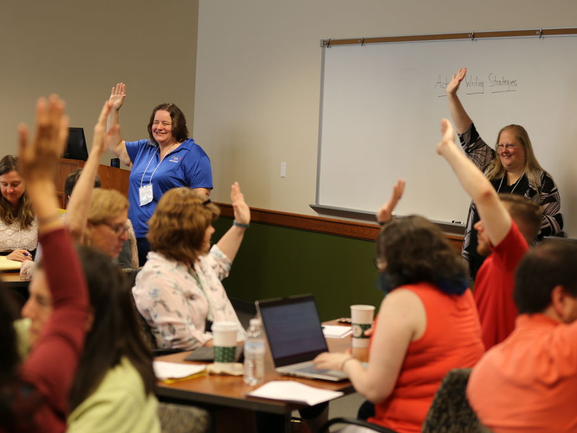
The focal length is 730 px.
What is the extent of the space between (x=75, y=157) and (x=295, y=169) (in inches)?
74.4

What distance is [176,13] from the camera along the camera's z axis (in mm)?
7628

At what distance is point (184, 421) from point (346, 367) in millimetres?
743

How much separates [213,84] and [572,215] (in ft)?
12.7

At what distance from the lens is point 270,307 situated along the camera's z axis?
2628 millimetres

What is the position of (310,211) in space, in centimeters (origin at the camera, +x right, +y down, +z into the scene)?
(19, -5, 632)

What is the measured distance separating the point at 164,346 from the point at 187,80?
513 centimetres

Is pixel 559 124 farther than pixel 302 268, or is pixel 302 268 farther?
pixel 302 268

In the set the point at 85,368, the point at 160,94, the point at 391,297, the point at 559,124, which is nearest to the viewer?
the point at 85,368

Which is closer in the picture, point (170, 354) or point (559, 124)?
point (170, 354)

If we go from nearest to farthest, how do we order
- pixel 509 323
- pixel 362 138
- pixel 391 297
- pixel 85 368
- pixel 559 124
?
pixel 85 368, pixel 391 297, pixel 509 323, pixel 559 124, pixel 362 138

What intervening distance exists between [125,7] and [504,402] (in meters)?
6.50

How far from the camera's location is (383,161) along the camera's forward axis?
5683 mm

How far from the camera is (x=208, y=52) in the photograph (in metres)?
7.37

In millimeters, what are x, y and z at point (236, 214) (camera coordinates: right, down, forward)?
(-257, -8, 3597)

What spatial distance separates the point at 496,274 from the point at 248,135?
14.4 ft

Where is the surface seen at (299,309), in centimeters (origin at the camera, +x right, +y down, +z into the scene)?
(4, 35, 276)

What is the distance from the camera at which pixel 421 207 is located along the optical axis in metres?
5.46

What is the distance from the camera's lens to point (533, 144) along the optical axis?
15.9 feet

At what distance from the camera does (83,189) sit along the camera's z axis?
236 centimetres

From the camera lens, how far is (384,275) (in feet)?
7.98

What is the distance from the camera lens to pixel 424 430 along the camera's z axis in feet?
7.22
